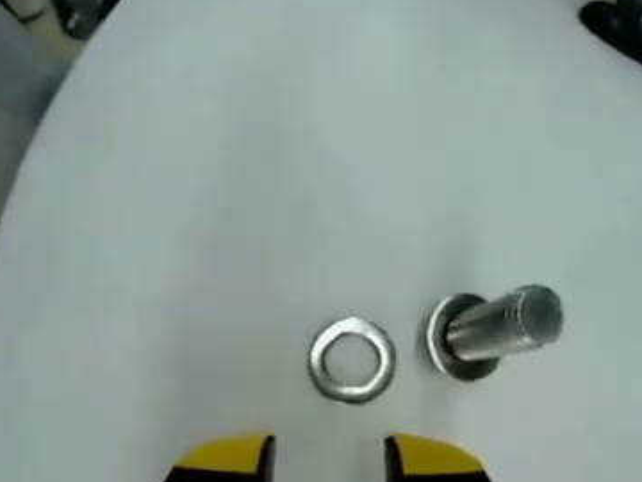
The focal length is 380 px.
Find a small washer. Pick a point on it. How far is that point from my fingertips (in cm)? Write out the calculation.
Where the fingertips would meet: at (326, 445), depth ≈ 12.5 cm
Small washer: at (352, 393), depth ≈ 14.6 cm
Ahead = object depth − fingertip depth = 14.6 − 12.5 = 2.1 cm
Right of the fingertips ≈ 1.1 cm
Down from the fingertips ≈ -1.3 cm
Distance = √(ahead² + right² + down²) = √(2.1² + 1.1² + (-1.3)²) = 2.7 cm
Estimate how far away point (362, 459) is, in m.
0.140
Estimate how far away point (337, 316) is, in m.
0.156
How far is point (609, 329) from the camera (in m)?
0.159
